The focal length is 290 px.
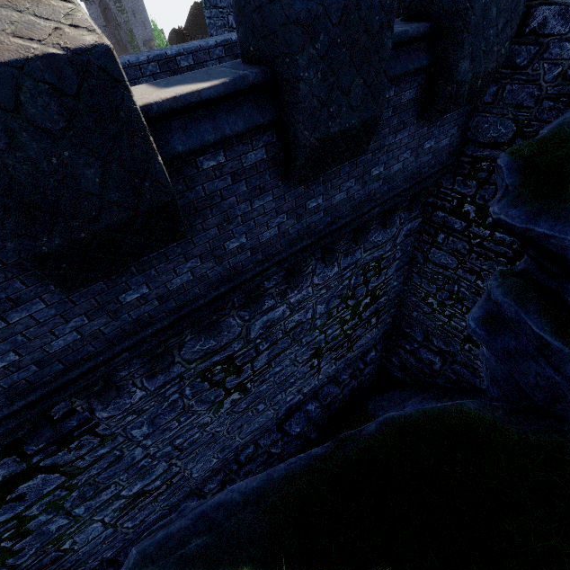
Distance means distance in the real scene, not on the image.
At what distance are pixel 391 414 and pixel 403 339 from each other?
27.8ft

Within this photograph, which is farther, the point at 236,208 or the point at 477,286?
the point at 477,286

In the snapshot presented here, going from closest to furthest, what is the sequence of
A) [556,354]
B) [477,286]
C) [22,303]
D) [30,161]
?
[30,161]
[22,303]
[556,354]
[477,286]

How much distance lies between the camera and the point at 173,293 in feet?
13.3

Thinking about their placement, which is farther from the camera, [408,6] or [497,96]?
[497,96]

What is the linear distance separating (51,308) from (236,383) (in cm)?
487

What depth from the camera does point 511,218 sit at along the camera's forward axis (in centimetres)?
366

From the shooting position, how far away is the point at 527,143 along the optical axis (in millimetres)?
4336

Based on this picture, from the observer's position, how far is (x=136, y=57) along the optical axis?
567cm

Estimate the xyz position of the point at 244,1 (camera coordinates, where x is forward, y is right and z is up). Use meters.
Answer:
(3.05, -0.42, 2.99)

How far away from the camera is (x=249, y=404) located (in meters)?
8.30

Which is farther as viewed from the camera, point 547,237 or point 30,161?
point 547,237

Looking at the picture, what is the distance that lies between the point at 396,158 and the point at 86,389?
647 centimetres

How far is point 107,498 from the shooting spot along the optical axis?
6.63 metres

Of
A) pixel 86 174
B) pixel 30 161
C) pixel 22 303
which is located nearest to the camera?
pixel 30 161

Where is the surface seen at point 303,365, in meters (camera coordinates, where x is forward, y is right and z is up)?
(9.07, 0.58, -2.54)

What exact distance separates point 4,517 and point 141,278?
5.45 m

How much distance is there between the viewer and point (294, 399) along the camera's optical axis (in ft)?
33.4

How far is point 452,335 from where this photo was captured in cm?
977

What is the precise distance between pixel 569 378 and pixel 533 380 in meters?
0.39

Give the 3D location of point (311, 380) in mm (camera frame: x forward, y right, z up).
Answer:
(10162, 937, -3391)

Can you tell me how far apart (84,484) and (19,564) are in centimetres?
231

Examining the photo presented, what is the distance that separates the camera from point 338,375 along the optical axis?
11.4 meters
